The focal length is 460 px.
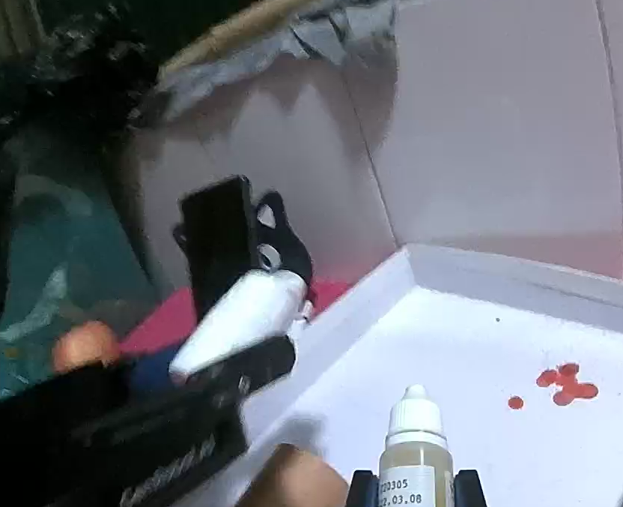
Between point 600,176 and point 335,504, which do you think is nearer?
point 335,504

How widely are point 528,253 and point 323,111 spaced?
202 millimetres

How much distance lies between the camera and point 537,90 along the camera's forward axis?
268mm

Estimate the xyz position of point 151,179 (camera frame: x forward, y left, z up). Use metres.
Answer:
(0.567, 0.207, 0.101)

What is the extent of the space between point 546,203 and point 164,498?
0.303 metres

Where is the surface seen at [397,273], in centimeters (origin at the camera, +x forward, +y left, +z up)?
(39.0, -7.4, -1.7)

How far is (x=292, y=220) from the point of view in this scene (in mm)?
462

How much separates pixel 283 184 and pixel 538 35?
10.48 inches

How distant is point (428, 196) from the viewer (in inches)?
14.18

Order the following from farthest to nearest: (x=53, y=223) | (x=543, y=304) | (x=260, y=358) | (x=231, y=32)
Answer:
(x=53, y=223), (x=231, y=32), (x=543, y=304), (x=260, y=358)

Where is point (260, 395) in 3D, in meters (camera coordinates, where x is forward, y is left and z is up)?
(0.317, 0.038, -0.099)

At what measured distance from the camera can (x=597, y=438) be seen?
0.666ft

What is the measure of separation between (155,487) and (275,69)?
1.167 feet

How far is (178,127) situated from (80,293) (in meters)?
0.226

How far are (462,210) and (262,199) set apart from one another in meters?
0.168

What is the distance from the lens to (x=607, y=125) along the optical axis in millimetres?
247

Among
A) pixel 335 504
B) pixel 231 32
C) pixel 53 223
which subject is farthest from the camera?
pixel 53 223

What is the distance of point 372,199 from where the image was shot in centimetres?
39.4

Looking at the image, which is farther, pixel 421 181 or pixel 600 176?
pixel 421 181

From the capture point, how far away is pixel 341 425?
0.962 ft

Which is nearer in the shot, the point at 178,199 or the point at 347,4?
the point at 347,4

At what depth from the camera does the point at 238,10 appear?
1.547 feet

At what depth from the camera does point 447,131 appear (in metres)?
0.324
